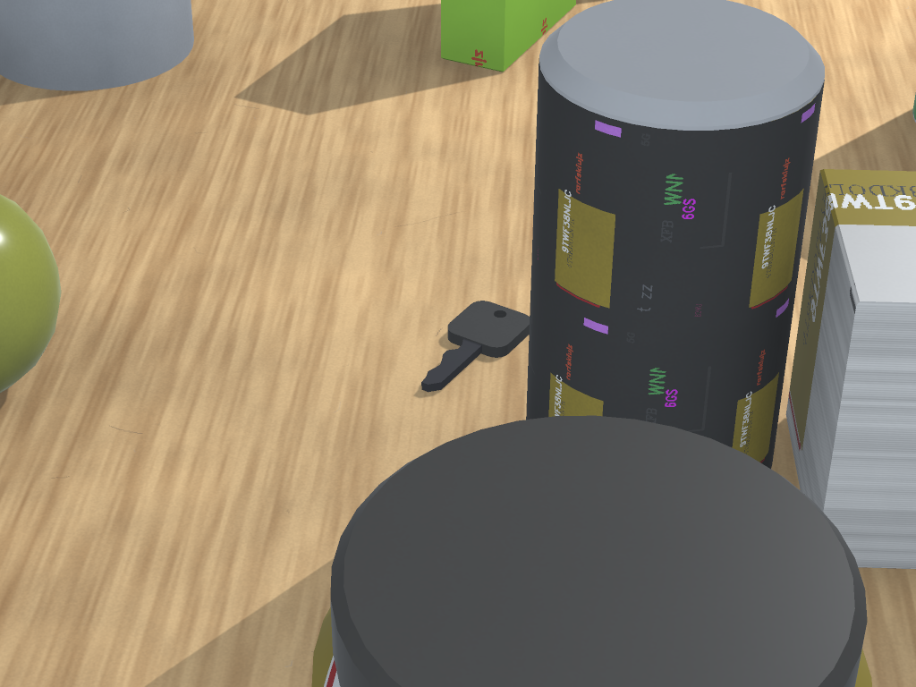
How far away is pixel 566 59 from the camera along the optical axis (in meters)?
0.402

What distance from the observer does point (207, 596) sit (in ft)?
1.421

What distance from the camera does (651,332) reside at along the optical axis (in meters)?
0.416

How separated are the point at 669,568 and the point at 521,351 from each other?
261 mm

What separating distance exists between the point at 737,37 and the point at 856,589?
0.189m

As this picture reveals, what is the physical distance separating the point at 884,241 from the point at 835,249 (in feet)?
0.038

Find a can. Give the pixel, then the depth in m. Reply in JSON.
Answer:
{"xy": [670, 216], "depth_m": 0.397}

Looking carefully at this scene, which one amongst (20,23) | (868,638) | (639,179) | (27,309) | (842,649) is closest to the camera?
(842,649)

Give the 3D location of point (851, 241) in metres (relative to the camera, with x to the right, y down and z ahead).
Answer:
(0.093, -0.024, 0.420)

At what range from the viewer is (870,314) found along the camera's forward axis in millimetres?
400

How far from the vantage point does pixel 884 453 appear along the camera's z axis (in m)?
0.422

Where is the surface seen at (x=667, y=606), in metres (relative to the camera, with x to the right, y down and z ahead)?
(0.030, 0.038, 0.254)

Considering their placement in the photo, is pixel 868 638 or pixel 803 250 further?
pixel 803 250

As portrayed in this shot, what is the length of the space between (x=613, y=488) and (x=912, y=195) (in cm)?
19.4

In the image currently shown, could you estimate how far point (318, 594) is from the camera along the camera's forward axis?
1.423ft

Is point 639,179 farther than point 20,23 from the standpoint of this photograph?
No

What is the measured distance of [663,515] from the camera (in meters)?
0.271

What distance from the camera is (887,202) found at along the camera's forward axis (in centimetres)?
43.5
